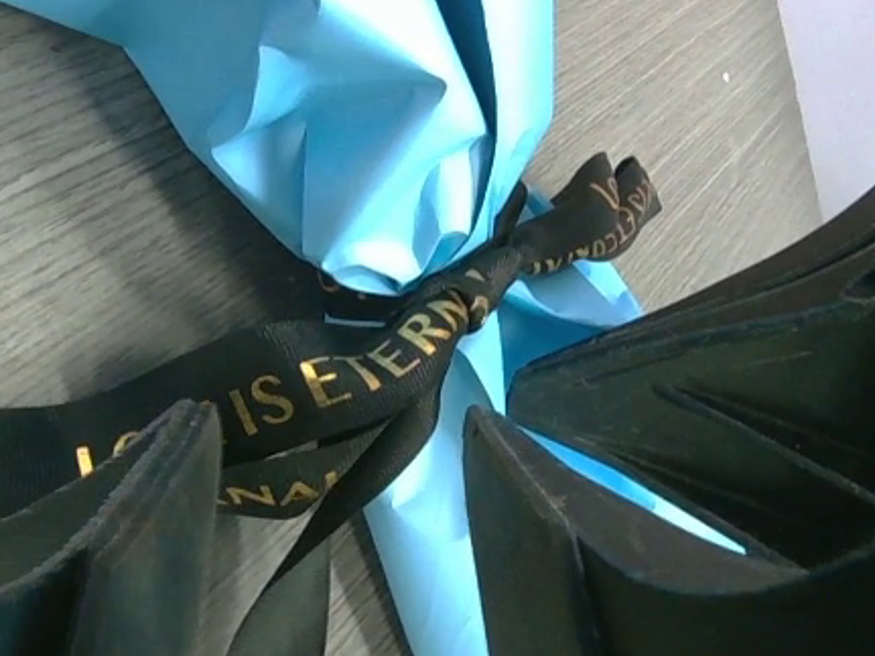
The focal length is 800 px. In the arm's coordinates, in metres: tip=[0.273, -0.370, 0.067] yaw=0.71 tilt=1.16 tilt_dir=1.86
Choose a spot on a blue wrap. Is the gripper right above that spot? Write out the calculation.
Blue wrap: pixel (329, 3)
Spot straight below the gripper: (339, 425)
Gap right in the picture ≈ -0.030 m
Gap up in the picture ≈ 0.060 m
Picture right, in the arm's axes = (cos(yaw), sin(yaw)) = (cos(0.71), sin(0.71)) = (0.758, 0.652)
Picture up, in the arm's axes = (-sin(yaw), cos(yaw)) = (-0.652, 0.758)
Move = gap right * picture right + gap up * picture up = -0.030 * (0.758, 0.652) + 0.060 * (-0.652, 0.758) = (-0.062, 0.026) m
Target = tip + move = (0.273, -0.370) + (-0.062, 0.026) = (0.211, -0.344) m
Length of the move = sqrt((-0.062)^2 + 0.026^2) = 0.067 m
Lined up (within 0.02 m)? 0.067 >= 0.02, so no
